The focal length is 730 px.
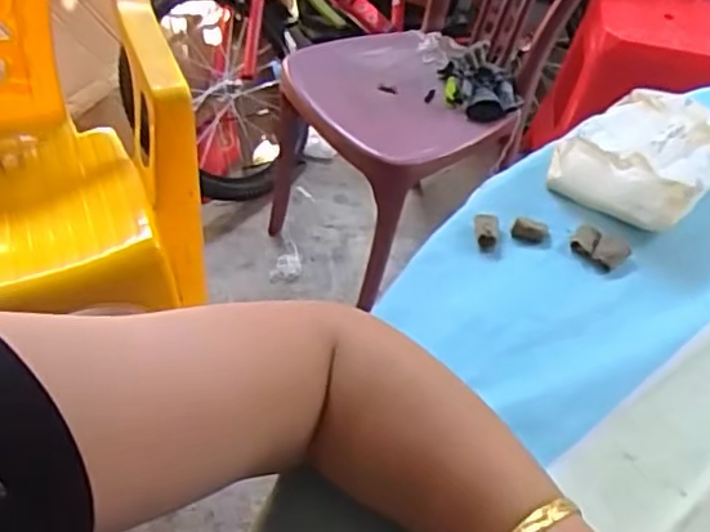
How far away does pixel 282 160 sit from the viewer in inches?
76.56

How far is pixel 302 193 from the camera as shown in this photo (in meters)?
1.867

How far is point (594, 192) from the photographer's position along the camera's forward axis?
0.519 meters

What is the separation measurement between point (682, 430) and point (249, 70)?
1.678 meters

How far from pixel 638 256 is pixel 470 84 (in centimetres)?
89.4

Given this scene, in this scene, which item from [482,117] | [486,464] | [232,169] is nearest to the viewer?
[486,464]

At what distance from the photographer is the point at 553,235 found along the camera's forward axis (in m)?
0.509

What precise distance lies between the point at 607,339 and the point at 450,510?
190mm

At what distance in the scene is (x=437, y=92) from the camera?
4.546 feet

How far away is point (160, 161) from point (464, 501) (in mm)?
922

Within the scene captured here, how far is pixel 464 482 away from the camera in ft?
1.016

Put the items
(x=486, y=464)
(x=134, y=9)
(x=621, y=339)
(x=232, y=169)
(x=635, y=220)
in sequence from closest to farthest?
(x=486, y=464) < (x=621, y=339) < (x=635, y=220) < (x=134, y=9) < (x=232, y=169)

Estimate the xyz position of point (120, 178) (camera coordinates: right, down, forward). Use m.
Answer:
(-0.374, -0.141, 1.189)

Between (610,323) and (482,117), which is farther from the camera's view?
(482,117)

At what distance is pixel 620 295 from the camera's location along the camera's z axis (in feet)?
1.566

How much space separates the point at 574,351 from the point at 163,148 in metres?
0.825

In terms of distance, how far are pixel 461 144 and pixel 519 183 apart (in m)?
0.735

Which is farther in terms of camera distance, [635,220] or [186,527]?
[186,527]

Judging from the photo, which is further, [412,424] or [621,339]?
[621,339]

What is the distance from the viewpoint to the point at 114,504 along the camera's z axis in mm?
278

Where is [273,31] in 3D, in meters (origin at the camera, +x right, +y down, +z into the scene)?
(-0.217, -0.629, 1.955)

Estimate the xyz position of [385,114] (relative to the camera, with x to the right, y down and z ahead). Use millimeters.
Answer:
(60, -293, 1400)

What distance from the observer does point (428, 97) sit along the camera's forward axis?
1.380 meters
